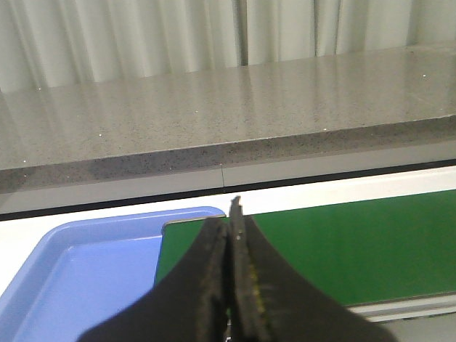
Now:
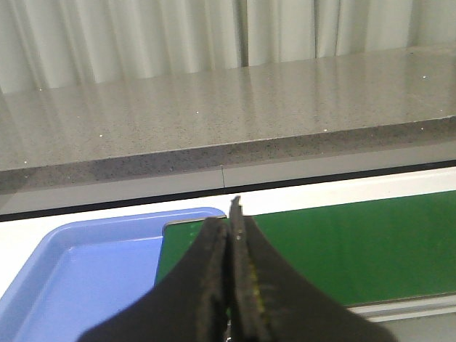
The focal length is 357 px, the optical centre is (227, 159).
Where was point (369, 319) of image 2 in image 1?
[369, 318]
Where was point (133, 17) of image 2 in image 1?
[133, 16]
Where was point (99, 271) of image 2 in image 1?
[99, 271]
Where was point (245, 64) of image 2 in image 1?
[245, 63]
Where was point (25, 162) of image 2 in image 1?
[24, 161]
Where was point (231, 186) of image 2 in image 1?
[230, 185]
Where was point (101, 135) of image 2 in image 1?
[100, 134]
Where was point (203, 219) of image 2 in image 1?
[203, 219]
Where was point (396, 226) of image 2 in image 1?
[396, 226]
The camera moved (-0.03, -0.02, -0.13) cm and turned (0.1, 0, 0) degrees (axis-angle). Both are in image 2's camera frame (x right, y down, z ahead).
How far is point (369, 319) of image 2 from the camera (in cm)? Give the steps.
Same point in image 1: (369, 318)
Lens distortion: small
With the camera's turn undone = (369, 318) rotated by (-0.1, 0, 0) degrees = (369, 319)
Parallax in x = 369 - 369 = 0 px, too small to triangulate
Depth by eye ~ 30.6 cm
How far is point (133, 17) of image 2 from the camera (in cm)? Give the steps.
Same point in image 1: (133, 16)
Lens distortion: small
With the camera's turn undone = (133, 16) rotated by (-0.1, 0, 0) degrees = (133, 17)
Parallax in x = 133 - 133 = 0 px, too small to triangulate
Depth by eye ~ 95.2 cm
